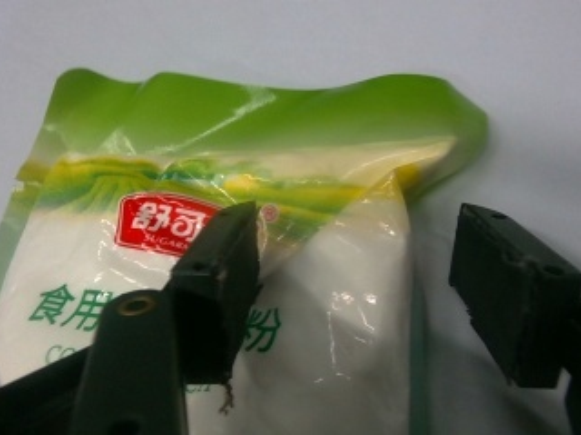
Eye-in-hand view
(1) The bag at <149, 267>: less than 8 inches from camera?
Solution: Yes.
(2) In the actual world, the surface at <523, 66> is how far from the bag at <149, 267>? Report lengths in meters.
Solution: 0.130 meters.
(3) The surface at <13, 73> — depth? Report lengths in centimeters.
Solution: 22.5 centimeters.
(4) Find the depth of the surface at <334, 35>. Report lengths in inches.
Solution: 6.3 inches.
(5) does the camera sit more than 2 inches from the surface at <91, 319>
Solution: Yes.
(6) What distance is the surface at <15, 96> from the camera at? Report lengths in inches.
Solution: 8.4 inches.
